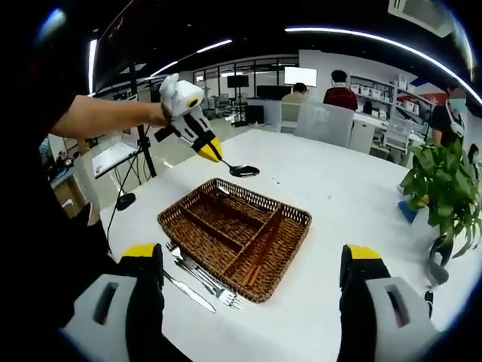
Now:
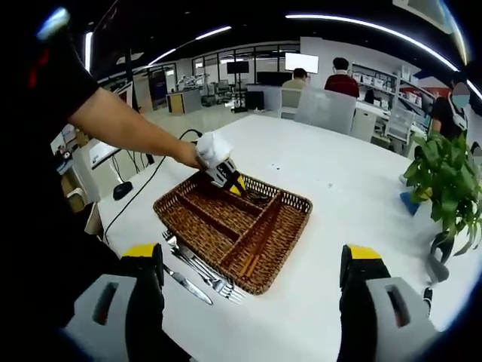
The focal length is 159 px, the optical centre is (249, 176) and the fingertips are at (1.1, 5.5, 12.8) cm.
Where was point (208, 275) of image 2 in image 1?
[211, 284]
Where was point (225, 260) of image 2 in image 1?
[228, 270]
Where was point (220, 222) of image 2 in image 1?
[223, 234]
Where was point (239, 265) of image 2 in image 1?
[241, 274]
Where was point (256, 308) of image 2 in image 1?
[258, 316]
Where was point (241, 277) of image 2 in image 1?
[243, 286]
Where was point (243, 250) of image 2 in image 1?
[245, 260]
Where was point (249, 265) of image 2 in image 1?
[251, 274]
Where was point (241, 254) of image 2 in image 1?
[243, 265]
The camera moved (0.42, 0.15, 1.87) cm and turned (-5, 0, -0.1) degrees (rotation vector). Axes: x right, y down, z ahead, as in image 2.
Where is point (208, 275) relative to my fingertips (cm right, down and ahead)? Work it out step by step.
Match in image 1: (211, 284)
Lens distortion: too large to triangulate
Depth by eye ≈ 28.1 cm
Right of the camera ≈ -8.7 cm
Down from the camera ≈ 20.9 cm
From the fingertips = (right, down, depth) - fingertips = (-8.7, 20.9, 28.1) - (1.1, 5.5, 12.8) = (-9.8, 15.4, 15.3) cm
Between the fingers? no
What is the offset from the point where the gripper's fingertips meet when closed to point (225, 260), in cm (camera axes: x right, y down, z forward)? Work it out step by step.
Match in image 1: (228, 270)
Lens distortion: too large to triangulate
Depth by eye ≈ 28.1 cm
Right of the camera ≈ -4.8 cm
Down from the camera ≈ 16.7 cm
From the fingertips = (right, down, depth) - fingertips = (-4.8, 16.7, 28.1) - (1.1, 5.5, 12.8) = (-5.9, 11.2, 15.3) cm
Between the fingers? no
